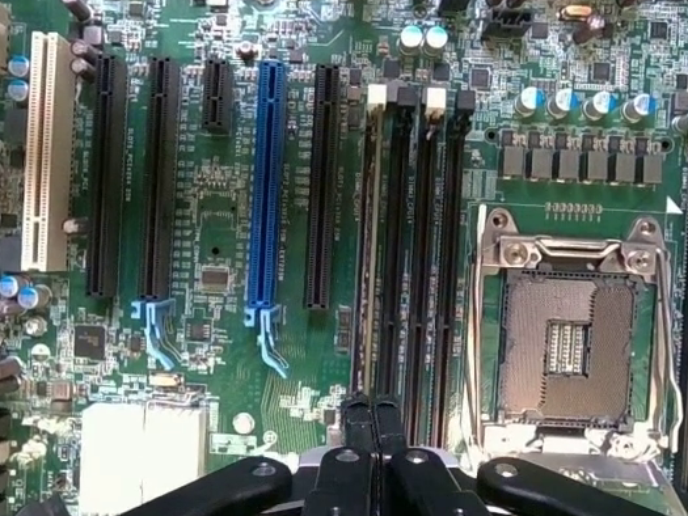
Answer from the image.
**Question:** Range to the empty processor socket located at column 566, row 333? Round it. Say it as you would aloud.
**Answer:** eight inches

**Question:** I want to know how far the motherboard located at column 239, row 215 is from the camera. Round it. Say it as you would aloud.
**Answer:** eight inches

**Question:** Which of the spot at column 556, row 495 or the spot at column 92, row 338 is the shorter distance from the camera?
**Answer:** the spot at column 556, row 495

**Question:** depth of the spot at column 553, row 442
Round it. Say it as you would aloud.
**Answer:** eight inches

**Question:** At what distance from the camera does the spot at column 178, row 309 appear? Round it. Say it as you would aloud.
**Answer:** eight inches

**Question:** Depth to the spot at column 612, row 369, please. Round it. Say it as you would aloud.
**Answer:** eight inches

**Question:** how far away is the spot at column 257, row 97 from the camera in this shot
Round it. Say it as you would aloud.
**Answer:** eight inches

